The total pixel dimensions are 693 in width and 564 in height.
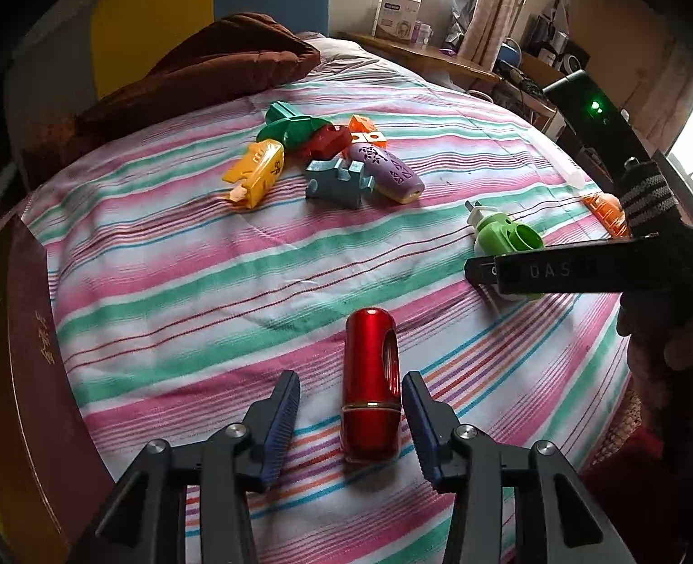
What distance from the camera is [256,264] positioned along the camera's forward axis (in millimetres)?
165

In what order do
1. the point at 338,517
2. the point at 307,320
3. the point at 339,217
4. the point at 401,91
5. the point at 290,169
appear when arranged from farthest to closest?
the point at 401,91, the point at 290,169, the point at 339,217, the point at 307,320, the point at 338,517

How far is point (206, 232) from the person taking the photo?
174 millimetres

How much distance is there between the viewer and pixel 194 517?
0.08 metres

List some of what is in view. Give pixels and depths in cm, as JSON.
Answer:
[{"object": "red cylinder", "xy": [371, 386], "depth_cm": 10.9}]

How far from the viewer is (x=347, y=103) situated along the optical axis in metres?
0.33

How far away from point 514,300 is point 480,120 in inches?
15.40

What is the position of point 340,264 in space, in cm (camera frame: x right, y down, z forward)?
(-0.4, -1.1, 17.4)

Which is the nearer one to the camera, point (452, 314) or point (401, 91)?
point (452, 314)

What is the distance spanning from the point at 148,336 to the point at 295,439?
10.0 cm

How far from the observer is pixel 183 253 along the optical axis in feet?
0.53

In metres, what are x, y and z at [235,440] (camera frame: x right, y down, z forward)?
(-0.032, 0.044, 0.065)

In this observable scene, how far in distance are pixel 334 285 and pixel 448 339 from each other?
7.5 centimetres

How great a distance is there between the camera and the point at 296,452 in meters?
0.11

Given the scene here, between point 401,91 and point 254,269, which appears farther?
point 401,91

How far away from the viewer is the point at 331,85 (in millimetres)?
366

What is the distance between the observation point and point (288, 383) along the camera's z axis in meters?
0.10

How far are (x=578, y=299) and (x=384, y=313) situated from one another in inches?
8.15
